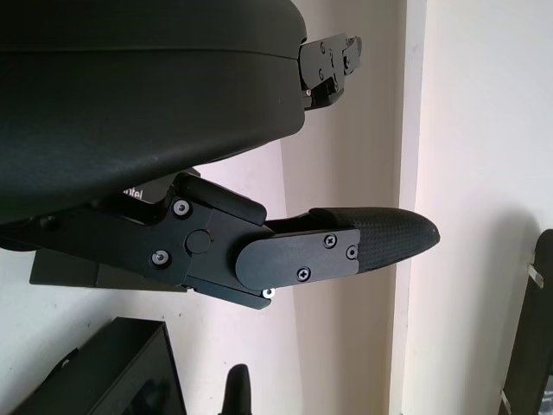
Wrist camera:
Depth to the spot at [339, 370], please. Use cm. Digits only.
73.3
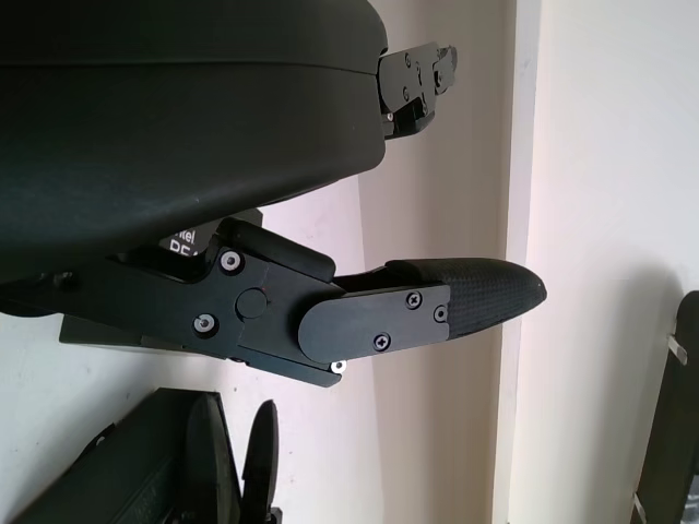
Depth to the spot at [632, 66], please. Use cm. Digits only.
50.8
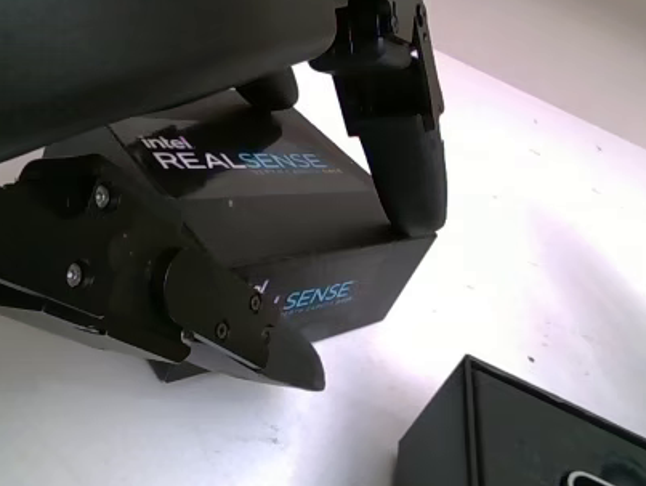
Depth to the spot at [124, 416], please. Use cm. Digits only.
15.3
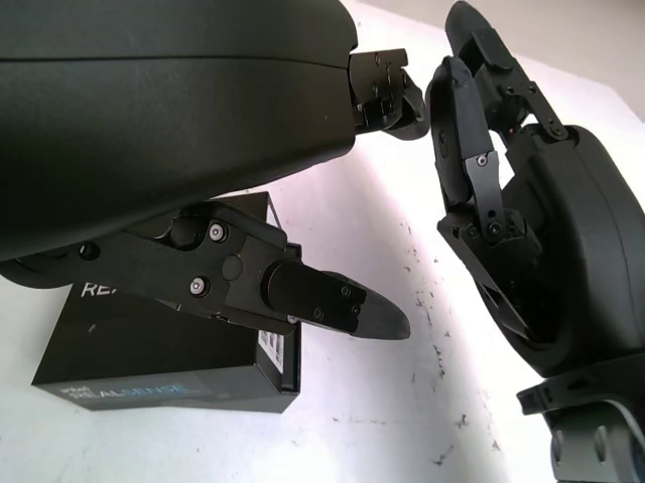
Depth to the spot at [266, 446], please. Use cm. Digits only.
19.3
